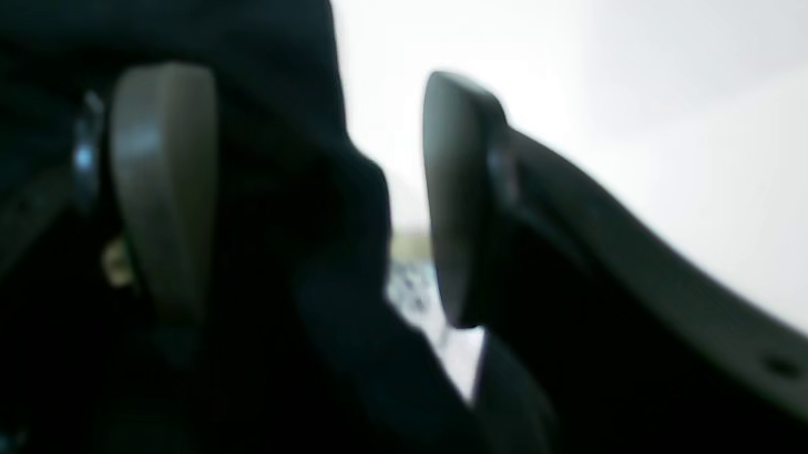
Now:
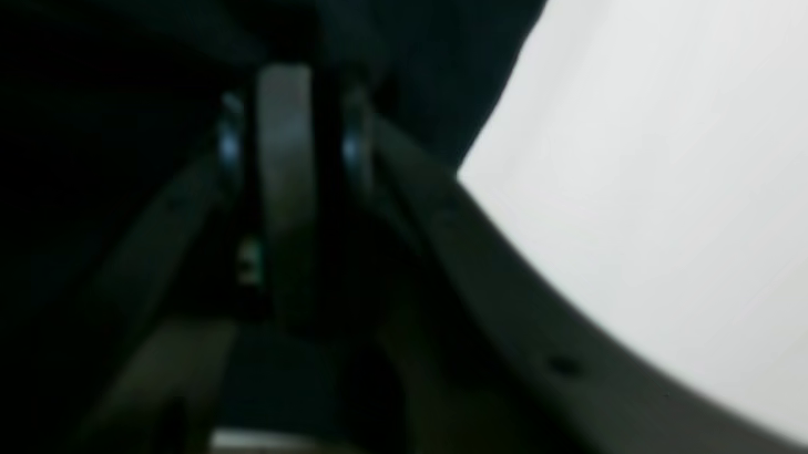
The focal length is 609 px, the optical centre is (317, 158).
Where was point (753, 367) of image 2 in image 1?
out of view
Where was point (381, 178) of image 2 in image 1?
on the gripper
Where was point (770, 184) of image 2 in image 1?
out of view
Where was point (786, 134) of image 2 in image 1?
out of view
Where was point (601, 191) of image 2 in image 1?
out of view
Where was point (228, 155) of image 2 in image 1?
on the gripper
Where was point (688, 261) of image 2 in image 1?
out of view
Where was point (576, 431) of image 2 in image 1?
on the gripper
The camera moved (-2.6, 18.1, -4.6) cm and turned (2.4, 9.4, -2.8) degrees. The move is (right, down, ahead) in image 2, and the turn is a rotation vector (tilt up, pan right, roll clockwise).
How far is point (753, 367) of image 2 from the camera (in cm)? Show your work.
Match in image 1: out of view, so can't triangulate
Depth by eye ≈ 29.5 cm
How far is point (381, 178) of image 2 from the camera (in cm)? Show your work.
Match in image 1: it moves with the camera, so can't triangulate
Depth by eye ≈ 9.0 cm
